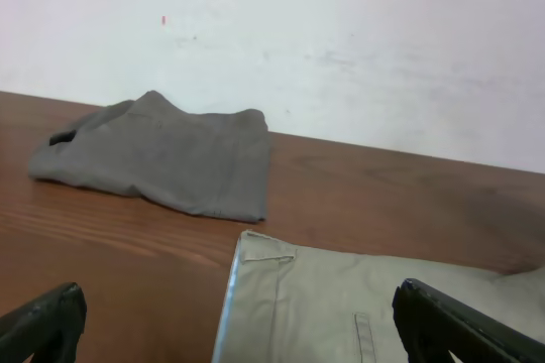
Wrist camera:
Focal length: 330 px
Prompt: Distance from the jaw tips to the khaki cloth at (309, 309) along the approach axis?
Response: Close to 14.2 centimeters.

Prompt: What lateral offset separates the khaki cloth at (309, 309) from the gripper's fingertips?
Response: It comes to 6.2 centimeters right.

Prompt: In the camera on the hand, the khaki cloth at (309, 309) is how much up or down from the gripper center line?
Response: About 15.9 centimeters down.

